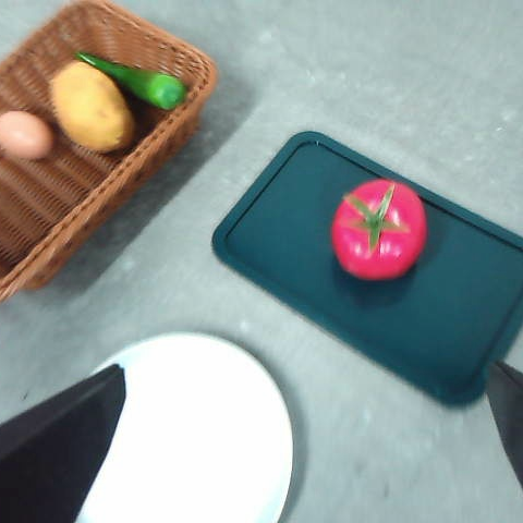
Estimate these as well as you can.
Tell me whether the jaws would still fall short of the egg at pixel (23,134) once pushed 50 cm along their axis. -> no
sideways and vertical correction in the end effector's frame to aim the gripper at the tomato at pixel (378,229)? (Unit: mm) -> You'd move 54 mm right and 41 mm down.
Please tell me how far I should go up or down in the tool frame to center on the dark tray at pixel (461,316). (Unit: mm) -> It's 118 mm down.
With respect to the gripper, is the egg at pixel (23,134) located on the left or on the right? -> Should be left.
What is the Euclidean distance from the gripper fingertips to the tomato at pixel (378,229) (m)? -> It measures 0.259 m.
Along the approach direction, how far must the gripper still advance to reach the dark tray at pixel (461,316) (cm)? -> Roughly 25.7 cm ahead of the tips.
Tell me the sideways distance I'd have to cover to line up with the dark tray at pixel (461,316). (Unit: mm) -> 128 mm right, approximately.
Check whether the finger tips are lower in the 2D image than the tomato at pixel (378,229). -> Yes.
